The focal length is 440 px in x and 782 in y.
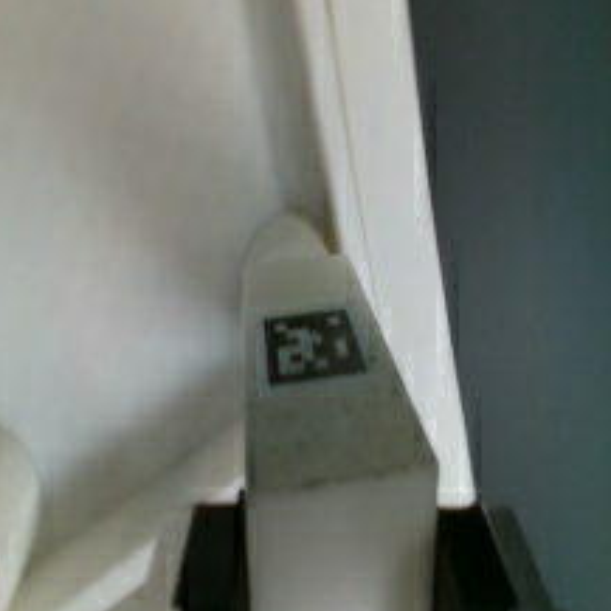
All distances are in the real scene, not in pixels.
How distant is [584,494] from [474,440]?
5.5 cm

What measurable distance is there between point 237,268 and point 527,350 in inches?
4.63

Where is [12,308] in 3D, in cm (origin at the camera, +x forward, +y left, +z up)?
(15.4, 10.1, -0.1)

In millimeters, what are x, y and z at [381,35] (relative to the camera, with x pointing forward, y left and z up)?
(125, -21, 43)

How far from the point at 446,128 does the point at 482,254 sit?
0.032m

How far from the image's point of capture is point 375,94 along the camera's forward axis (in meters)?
0.128

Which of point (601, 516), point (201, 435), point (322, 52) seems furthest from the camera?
point (601, 516)

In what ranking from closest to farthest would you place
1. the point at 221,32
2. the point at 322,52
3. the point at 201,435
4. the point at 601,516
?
the point at 322,52, the point at 221,32, the point at 201,435, the point at 601,516

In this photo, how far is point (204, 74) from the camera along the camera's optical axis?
0.488 ft

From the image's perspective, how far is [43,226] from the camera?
0.494 ft

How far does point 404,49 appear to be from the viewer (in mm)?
127

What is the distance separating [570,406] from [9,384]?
8.56 inches

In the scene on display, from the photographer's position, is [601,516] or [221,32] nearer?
[221,32]

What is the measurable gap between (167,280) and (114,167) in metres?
0.027

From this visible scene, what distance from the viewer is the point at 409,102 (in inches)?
5.09

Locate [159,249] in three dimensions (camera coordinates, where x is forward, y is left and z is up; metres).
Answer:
(0.156, 0.051, 0.011)

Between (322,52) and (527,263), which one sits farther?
(527,263)

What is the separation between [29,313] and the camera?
155 mm

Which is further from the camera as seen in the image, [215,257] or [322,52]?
[215,257]

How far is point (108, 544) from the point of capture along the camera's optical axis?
157mm

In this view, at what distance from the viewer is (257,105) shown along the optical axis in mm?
152

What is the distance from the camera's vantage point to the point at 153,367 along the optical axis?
0.533 ft

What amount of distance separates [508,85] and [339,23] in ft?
0.245
